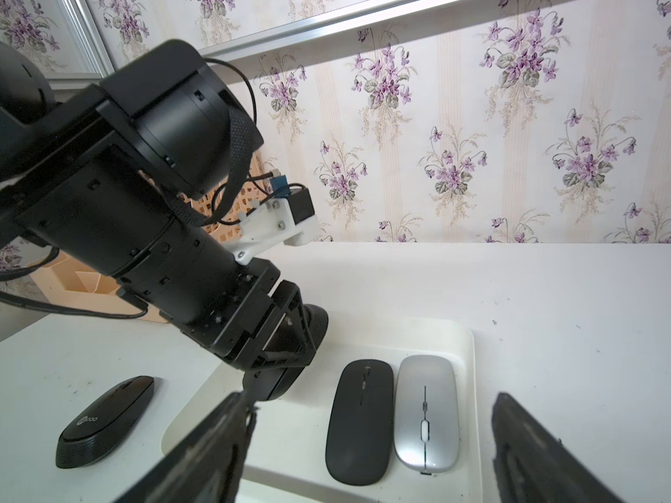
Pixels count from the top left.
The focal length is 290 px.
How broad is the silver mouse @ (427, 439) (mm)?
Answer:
56
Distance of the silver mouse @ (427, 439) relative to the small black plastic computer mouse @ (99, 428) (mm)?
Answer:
326
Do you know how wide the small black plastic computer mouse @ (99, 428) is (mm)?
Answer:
52
